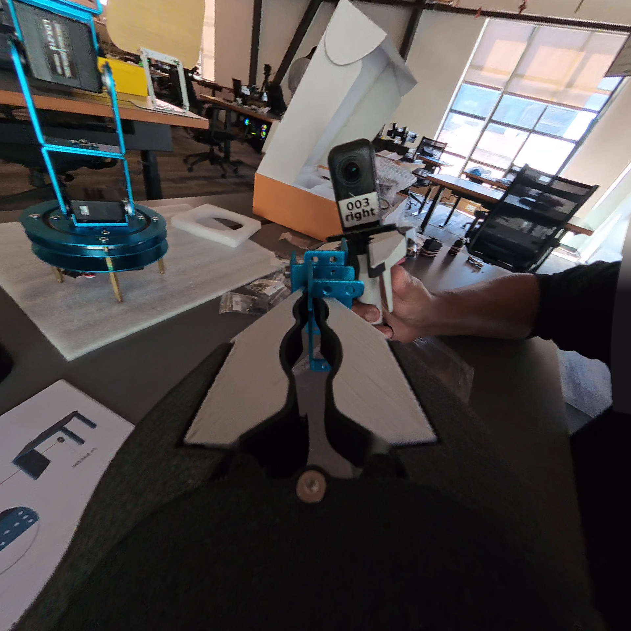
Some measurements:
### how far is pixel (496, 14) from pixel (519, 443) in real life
They're about 6.378 m apart.

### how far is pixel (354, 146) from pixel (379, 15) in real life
They're about 6.979 m apart.

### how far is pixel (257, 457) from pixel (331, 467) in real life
They're about 0.174 m apart.

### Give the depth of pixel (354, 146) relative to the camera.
0.249 m from the camera.

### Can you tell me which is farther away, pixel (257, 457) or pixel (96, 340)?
Pixel (96, 340) lies farther out.

